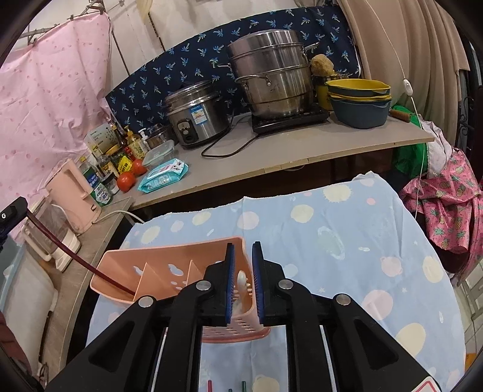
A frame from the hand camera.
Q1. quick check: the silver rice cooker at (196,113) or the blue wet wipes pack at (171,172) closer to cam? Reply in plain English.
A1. Between the silver rice cooker at (196,113) and the blue wet wipes pack at (171,172), the one closer to the camera is the blue wet wipes pack.

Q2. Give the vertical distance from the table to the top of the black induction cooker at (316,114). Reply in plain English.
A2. The top of the black induction cooker at (316,114) is 73 millimeters above the table.

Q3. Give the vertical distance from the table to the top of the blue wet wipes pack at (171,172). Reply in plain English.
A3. The top of the blue wet wipes pack at (171,172) is 57 millimeters above the table.

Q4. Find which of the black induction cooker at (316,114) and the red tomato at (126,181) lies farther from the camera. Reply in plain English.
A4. In terms of distance to the camera, between the black induction cooker at (316,114) and the red tomato at (126,181) the larger belongs to the red tomato.

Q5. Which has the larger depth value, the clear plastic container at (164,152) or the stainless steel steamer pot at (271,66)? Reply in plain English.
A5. Between the clear plastic container at (164,152) and the stainless steel steamer pot at (271,66), the more distant from the lens is the clear plastic container.

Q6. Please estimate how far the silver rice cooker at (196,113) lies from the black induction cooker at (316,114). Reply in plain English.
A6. The silver rice cooker at (196,113) and the black induction cooker at (316,114) sit about 450 millimeters from each other.

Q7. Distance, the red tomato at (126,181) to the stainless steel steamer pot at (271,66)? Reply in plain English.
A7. The red tomato at (126,181) and the stainless steel steamer pot at (271,66) are 697 millimeters apart.

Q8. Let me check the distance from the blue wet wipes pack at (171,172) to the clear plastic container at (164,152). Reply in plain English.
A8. The estimated distance from the clear plastic container at (164,152) to the blue wet wipes pack at (171,172) is 157 millimeters.

